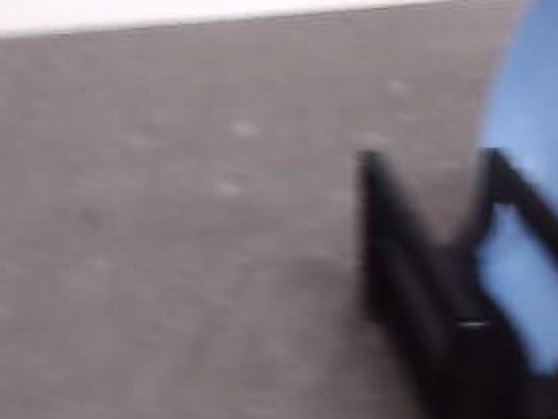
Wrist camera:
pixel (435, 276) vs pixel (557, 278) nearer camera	Pixel (435, 276).
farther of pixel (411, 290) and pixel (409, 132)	Pixel (409, 132).
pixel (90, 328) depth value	40.7 centimetres.
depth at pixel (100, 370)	38.2 centimetres.
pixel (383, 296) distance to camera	38.9 centimetres.
